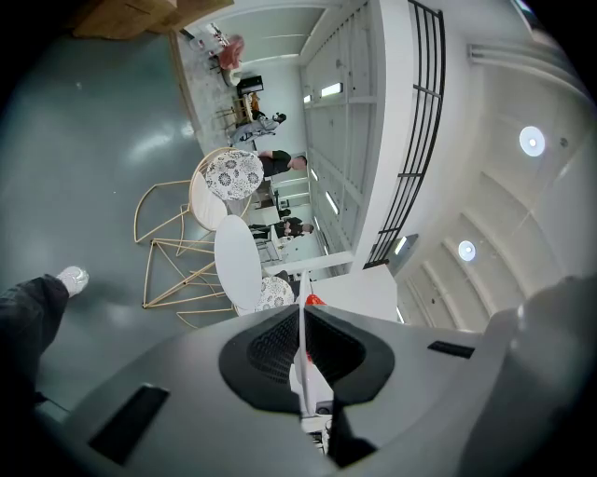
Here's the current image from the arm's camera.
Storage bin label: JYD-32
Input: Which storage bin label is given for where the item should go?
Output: JYD-32
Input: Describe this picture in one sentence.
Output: A sideways fisheye view from a gripper shows a bright indoor space with a grey floor, round-topped wooden-framed furniture, several people in the background and a dark railing above.
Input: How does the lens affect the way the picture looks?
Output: Strong fisheye distortion with dark corners
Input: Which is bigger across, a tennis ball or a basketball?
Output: A basketball
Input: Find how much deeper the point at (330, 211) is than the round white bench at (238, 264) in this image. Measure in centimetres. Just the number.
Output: 490
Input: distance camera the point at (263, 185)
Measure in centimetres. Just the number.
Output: 405
